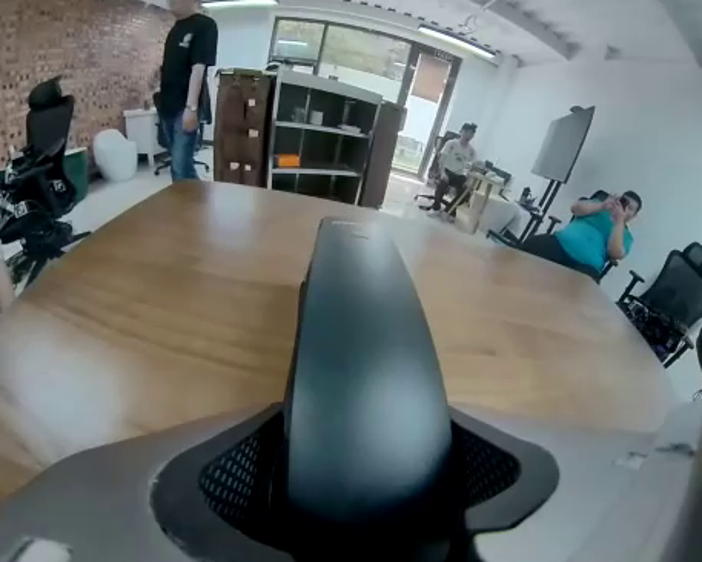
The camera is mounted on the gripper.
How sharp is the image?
Somewhat soft and hazy
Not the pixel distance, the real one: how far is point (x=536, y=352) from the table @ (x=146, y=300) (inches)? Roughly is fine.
13 inches.
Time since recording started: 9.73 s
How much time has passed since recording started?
9.73 s
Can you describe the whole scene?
A wide-angle view looks across a wooden tabletop in a bright office, with a dark gripper part in the foreground. Around the room are three people, several black office chairs, a shelf unit and a board on a stand. There is a brick wall on the left and large windows at the back.
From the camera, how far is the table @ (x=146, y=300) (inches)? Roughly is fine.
5 inches.
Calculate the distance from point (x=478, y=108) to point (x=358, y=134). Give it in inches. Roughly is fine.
123 inches.
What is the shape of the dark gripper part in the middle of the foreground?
Long and tapered, narrower at the far end
